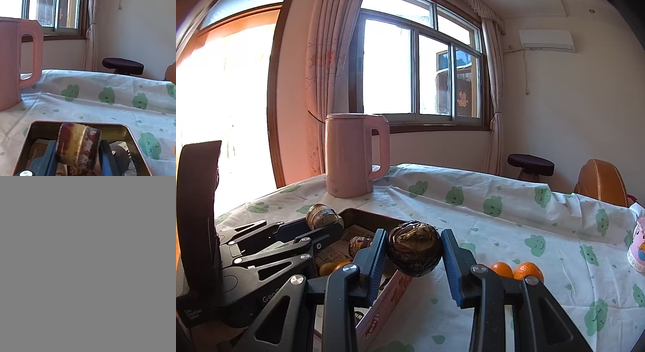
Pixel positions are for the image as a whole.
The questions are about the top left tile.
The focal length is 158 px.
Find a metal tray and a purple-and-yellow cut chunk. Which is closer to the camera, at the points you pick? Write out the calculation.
Metal tray: at (137, 150), depth ~ 19.0 cm
Purple-and-yellow cut chunk: at (78, 148), depth ~ 10.2 cm
Depths: 10.2 < 19.0
Answer: purple-and-yellow cut chunk
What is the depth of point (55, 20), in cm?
165.3
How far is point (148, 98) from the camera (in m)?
0.400
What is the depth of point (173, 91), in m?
0.414
